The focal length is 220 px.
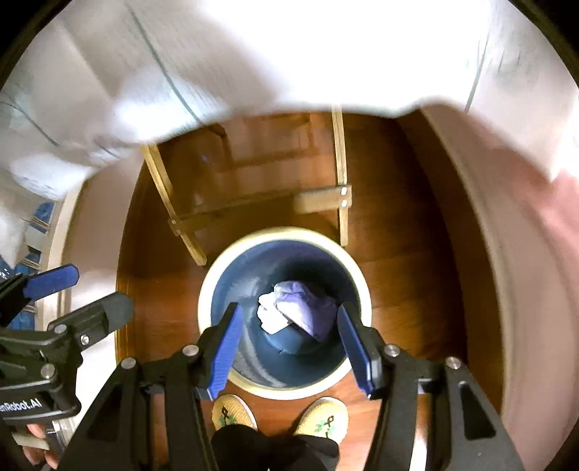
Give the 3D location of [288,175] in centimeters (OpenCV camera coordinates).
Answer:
(-0.3, -22.5, 65.0)

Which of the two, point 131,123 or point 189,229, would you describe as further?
point 189,229

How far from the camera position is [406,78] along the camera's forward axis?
0.265ft

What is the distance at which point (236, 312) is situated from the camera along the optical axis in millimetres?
111

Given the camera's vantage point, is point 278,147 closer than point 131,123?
No

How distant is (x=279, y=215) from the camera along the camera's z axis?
17.65 inches

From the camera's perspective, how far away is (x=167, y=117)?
9.9 centimetres

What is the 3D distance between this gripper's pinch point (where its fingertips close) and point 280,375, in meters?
0.263

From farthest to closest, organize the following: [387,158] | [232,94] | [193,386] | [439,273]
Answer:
[387,158] > [439,273] > [232,94] > [193,386]

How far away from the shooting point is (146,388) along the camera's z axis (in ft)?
0.198

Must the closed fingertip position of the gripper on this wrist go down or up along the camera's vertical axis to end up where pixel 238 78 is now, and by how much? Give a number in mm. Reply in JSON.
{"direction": "up", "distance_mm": 120}

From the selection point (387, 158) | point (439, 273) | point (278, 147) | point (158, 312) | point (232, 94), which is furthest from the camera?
point (278, 147)

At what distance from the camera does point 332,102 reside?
0.335 ft

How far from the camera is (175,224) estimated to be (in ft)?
1.461

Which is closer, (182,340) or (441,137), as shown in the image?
(441,137)

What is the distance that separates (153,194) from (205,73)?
30.72 inches

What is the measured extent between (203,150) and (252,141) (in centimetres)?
19.6

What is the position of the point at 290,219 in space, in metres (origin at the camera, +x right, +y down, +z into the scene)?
(0.001, -0.079, 0.583)

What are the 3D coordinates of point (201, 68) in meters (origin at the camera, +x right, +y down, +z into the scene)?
(-0.042, -0.086, 0.073)

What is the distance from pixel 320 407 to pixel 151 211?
78.5cm

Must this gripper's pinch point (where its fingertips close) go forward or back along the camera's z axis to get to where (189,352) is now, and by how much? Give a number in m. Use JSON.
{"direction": "back", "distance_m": 0.053}

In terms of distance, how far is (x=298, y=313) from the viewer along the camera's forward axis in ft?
1.487

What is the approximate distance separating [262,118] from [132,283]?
763 millimetres

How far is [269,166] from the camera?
67.0 centimetres

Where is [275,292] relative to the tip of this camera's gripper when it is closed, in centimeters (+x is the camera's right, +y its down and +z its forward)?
(-3.1, 5.6, 34.2)

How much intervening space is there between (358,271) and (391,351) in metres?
0.206

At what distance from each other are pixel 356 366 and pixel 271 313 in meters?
0.398
